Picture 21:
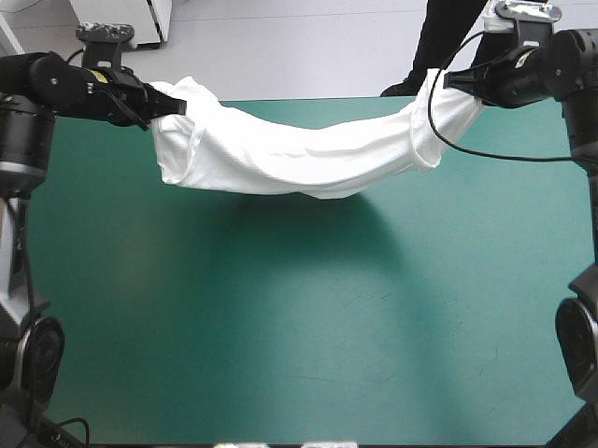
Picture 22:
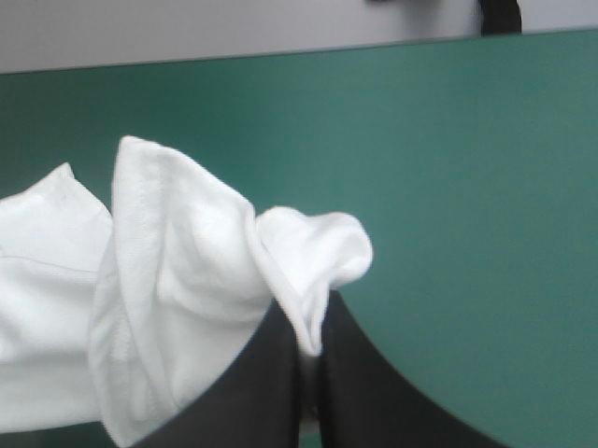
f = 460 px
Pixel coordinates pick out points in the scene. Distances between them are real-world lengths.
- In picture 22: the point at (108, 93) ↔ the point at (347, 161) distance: 29.3 centimetres
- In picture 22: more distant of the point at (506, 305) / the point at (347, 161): the point at (347, 161)
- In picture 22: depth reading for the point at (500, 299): 40.9 centimetres
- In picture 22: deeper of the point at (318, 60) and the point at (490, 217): the point at (318, 60)
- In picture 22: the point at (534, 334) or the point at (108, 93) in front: the point at (534, 334)
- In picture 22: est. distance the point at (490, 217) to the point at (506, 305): 8.1 centimetres
